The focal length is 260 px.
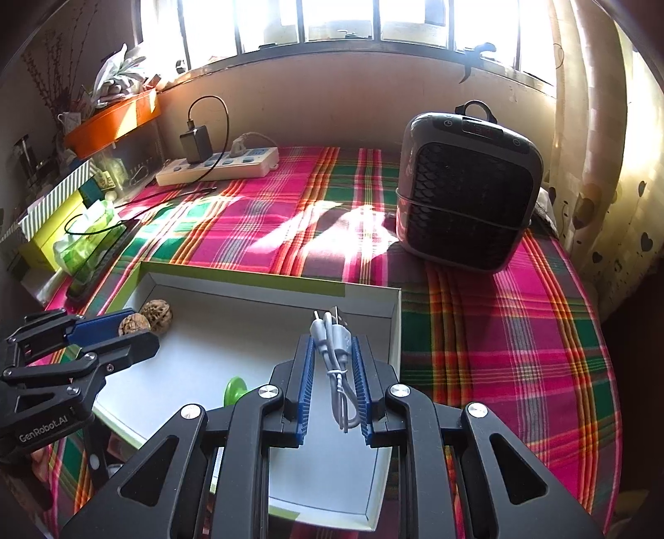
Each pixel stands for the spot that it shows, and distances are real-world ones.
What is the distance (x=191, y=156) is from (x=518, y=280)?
1.737ft

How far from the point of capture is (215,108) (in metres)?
0.434

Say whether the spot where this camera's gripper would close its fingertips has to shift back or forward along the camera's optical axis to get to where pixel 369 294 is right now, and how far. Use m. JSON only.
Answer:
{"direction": "forward", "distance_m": 0.041}

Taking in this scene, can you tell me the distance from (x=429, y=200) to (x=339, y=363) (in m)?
0.140

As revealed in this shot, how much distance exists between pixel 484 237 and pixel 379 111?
35.8 cm

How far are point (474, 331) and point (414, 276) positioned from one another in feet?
0.237

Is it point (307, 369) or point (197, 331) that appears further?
point (197, 331)

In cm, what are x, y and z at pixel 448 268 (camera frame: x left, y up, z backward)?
(-11.1, 0.9, -22.2)

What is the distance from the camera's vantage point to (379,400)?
0.246 ft

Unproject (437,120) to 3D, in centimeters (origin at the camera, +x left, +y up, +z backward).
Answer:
(-7.7, 11.2, -14.6)

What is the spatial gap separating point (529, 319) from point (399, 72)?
0.439m

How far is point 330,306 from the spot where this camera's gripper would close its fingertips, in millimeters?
61

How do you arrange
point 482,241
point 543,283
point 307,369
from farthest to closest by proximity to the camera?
point 543,283 → point 482,241 → point 307,369

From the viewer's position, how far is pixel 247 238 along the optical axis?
26.6 centimetres

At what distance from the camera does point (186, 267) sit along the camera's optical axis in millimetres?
195

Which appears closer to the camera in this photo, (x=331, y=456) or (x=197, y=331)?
(x=331, y=456)

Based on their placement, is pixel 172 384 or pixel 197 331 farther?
pixel 197 331

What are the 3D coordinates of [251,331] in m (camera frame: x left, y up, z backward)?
(0.060, -0.041, -0.187)

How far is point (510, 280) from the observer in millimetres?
210

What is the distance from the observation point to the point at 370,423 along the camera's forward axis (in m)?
0.071

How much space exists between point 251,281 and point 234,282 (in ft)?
0.057

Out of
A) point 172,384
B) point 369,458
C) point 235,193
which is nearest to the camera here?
point 369,458

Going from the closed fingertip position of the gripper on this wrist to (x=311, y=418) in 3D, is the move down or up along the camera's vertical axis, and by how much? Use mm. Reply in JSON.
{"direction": "down", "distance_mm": 52}

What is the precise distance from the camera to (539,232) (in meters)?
0.261

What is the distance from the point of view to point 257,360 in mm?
171

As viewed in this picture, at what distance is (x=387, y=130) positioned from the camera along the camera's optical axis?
42.2cm

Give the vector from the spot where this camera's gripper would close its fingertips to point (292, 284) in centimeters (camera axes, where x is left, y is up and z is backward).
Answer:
(2.8, 3.2, -5.0)
